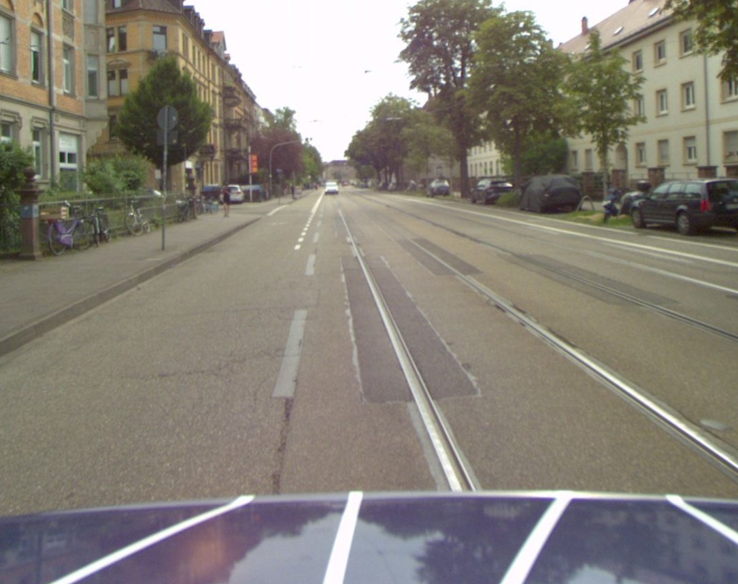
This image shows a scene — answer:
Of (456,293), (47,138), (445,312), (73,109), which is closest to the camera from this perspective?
(445,312)

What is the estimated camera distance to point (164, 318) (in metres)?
8.39

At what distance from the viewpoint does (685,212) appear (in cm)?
1604

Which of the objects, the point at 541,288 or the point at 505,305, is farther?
the point at 541,288

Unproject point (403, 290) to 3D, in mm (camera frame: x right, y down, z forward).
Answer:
(531, -61, 9909)

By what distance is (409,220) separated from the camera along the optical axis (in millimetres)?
26454

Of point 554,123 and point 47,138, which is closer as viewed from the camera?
point 47,138

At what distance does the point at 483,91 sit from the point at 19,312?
28104mm

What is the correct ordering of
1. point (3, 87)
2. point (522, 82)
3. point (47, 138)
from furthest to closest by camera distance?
point (522, 82)
point (47, 138)
point (3, 87)

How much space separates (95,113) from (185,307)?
25.0m

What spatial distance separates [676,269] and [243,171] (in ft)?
206

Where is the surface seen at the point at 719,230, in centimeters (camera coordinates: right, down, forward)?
(859, -156, 1533)

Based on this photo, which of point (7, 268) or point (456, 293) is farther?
point (7, 268)

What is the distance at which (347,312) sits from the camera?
8.55 m

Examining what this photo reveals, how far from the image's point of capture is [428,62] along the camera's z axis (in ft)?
128

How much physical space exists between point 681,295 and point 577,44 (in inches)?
2186

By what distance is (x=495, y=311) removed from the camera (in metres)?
8.40

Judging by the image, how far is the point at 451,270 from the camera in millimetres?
11912

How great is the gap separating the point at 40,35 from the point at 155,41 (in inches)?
930

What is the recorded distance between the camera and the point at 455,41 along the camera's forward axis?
124 feet

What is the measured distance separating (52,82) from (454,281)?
22.7m

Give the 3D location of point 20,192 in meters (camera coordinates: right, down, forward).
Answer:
(-6.89, -1.98, 11.96)

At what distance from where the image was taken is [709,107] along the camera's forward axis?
31.8m
